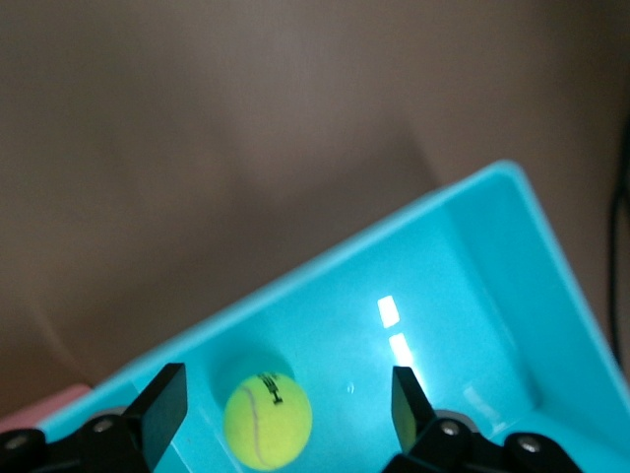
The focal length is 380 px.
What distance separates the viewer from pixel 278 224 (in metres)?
0.296

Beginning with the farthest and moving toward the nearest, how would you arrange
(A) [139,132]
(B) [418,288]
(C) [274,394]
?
1. (B) [418,288]
2. (A) [139,132]
3. (C) [274,394]

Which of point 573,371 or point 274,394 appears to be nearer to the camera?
point 274,394

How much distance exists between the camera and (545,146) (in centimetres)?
31.1

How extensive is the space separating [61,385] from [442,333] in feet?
0.989

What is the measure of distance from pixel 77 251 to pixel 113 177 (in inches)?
2.44

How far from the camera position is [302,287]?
0.301 m

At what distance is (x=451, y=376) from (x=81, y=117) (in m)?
0.354

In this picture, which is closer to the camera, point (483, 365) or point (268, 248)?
point (268, 248)

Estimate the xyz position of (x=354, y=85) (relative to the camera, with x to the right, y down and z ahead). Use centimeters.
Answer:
(2.9, -11.8, 29.4)

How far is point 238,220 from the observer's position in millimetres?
293

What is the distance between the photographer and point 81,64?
0.275 meters

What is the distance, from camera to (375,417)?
1.029ft

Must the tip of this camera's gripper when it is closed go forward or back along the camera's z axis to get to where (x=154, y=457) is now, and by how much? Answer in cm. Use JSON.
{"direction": "back", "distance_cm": 4.3}

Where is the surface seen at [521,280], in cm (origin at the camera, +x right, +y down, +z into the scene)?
(15.5, 3.2, 28.8)

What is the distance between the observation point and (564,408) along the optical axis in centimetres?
31.2

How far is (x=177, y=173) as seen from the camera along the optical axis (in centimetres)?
28.6

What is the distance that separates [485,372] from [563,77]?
9.95 inches

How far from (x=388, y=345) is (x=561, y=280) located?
13.4 cm

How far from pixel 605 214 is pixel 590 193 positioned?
0.076 feet

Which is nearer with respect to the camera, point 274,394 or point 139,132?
point 274,394

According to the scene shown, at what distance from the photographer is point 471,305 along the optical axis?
0.315 m

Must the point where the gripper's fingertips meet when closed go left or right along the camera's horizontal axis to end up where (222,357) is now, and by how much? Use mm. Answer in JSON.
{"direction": "left", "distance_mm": 63}

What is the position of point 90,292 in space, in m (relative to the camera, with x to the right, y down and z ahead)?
(-0.172, 0.041, 0.286)

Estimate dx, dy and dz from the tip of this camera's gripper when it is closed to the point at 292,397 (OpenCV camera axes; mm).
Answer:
(-6, 50, 98)

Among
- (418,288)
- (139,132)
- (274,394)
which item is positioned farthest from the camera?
(418,288)

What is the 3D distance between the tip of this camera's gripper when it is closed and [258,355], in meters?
0.146
